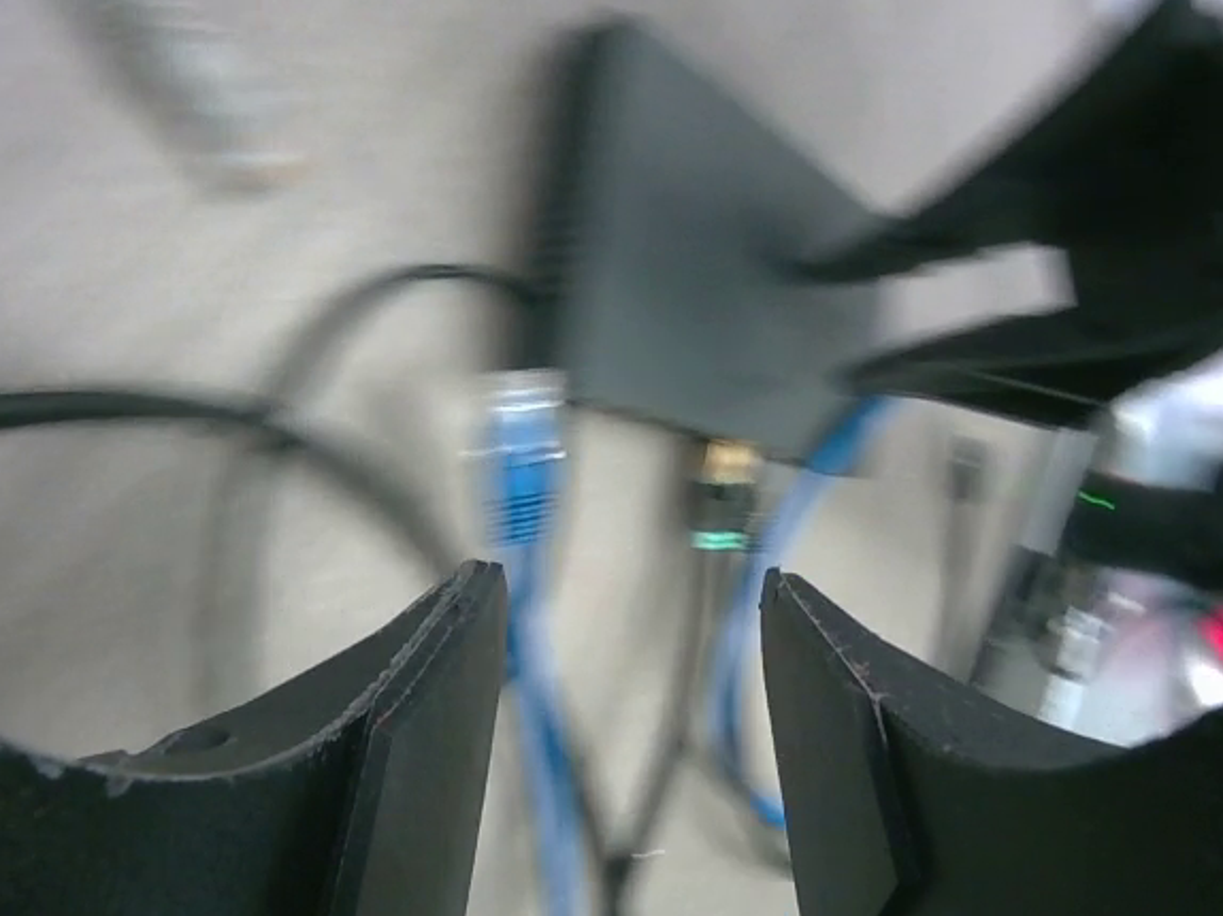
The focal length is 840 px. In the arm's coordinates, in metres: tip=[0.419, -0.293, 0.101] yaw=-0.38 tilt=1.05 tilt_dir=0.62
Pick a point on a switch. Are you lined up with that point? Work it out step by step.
Switch: at (691, 260)
Going straight down, the gripper lands at: (402, 536)
Gap right in the image ≈ 0.074 m
Gap up in the image ≈ 0.075 m
Image right, in the arm's axes = (cos(yaw), sin(yaw)) = (cos(-0.38), sin(-0.38)) = (0.929, -0.371)
Image up, in the arm's axes = (-sin(yaw), cos(yaw)) = (0.371, 0.929)
Move = gap right × image right + gap up × image up = 0.074 × (0.929, -0.371) + 0.075 × (0.371, 0.929) = (0.097, 0.042) m
Goal = tip + move = (0.419, -0.293) + (0.097, 0.042) = (0.516, -0.251) m
Length of the move = √(0.097² + 0.042²) = 0.106 m
Lined up (within 0.02 m)? 0.106 ≥ 0.02, so no
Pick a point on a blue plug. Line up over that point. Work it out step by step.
Blue plug: at (525, 465)
Going straight down, the gripper lands at: (402, 536)
Gap right in the image ≈ 0.024 m
Gap up in the image ≈ 0.017 m
Image right, in the arm's axes = (cos(yaw), sin(yaw)) = (cos(-0.38), sin(-0.38)) = (0.929, -0.371)
Image up, in the arm's axes = (-sin(yaw), cos(yaw)) = (0.371, 0.929)
Move = gap right × image right + gap up × image up = 0.024 × (0.929, -0.371) + 0.017 × (0.371, 0.929) = (0.029, 0.007) m
Goal = tip + move = (0.419, -0.293) + (0.029, 0.007) = (0.448, -0.286) m
Length of the move = √(0.029² + 0.007²) = 0.030 m
Lined up before the move (within 0.02 m)? 0.030 ≥ 0.02, so no
